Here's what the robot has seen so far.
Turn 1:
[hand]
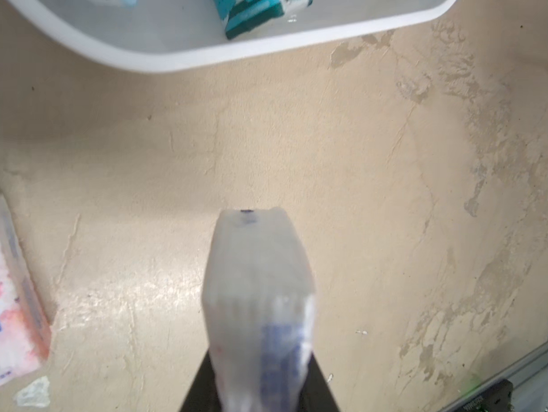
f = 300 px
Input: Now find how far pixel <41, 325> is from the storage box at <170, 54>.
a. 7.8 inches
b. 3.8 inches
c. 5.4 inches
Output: c. 5.4 inches
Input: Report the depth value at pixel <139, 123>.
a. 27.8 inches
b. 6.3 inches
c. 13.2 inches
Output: b. 6.3 inches
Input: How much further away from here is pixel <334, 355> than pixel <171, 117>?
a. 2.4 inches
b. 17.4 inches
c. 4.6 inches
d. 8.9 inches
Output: c. 4.6 inches
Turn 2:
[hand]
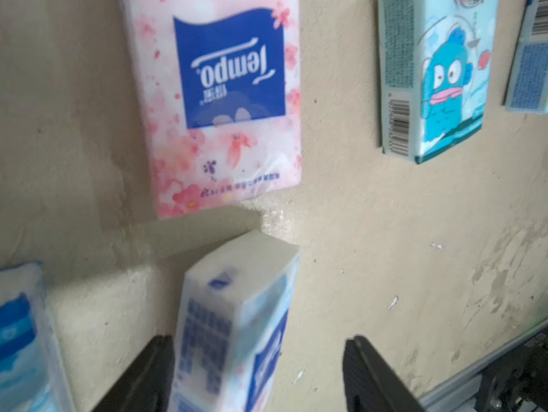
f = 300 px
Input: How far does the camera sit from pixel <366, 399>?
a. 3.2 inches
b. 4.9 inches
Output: a. 3.2 inches
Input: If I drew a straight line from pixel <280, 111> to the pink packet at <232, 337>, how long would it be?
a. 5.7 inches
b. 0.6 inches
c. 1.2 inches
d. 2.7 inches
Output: d. 2.7 inches
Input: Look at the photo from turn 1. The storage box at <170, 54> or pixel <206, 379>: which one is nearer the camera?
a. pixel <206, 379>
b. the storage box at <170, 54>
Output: a. pixel <206, 379>
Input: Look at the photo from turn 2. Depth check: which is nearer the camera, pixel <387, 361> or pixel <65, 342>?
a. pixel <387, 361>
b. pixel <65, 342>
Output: b. pixel <65, 342>
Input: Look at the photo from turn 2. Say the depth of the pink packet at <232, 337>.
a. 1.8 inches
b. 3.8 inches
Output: b. 3.8 inches
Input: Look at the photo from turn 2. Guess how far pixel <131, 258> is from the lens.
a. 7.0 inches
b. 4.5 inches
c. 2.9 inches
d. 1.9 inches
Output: b. 4.5 inches
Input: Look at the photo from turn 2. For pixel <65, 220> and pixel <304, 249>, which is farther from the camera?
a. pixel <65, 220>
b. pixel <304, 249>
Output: b. pixel <304, 249>
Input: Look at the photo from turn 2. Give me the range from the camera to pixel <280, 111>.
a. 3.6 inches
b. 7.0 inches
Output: a. 3.6 inches
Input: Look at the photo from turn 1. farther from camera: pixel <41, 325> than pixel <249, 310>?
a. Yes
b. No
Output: a. Yes
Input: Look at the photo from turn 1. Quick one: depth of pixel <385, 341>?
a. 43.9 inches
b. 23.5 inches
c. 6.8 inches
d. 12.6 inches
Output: d. 12.6 inches
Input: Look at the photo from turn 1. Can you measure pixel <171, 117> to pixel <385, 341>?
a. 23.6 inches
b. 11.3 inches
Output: b. 11.3 inches
